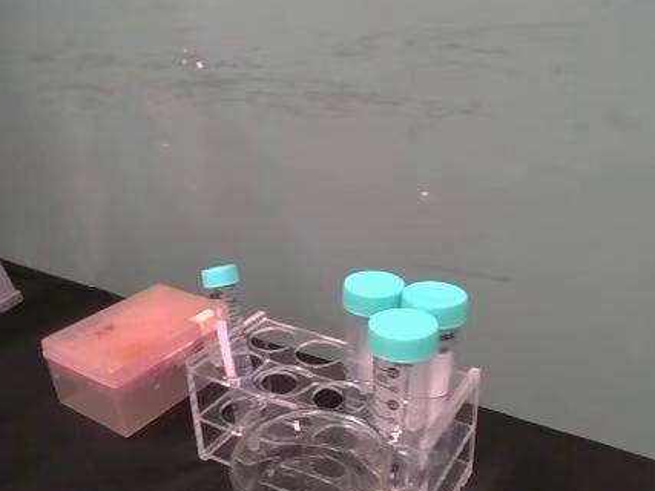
Question: What's the 3D distance the spot at pixel (503, 98) to the spot at pixel (617, 272) (centimeters)? Answer in a sentence.
Answer: My estimate is 21.1 cm.

Question: Tell me the distance from the camera to the spot at pixel (187, 23). [centimeters] Answer in a sentence.
Answer: The spot at pixel (187, 23) sits about 80.4 cm away.

Question: How far is the spot at pixel (503, 98) from me, looking through this camera (centimeters)? Answer in a sentence.
Answer: It's roughly 63.3 cm from the lens.

Question: How do the spot at pixel (566, 458) and the spot at pixel (361, 269) compare, which is closer to the camera? Answer in a sentence.
Answer: It's the spot at pixel (566, 458).

Question: whether the spot at pixel (493, 175) is farther from the viewer than the spot at pixel (253, 175)
Answer: No

Question: For this image, determine the depth of the spot at pixel (617, 272). [centimeters] Answer in a sentence.
Answer: The depth is 63.1 cm.

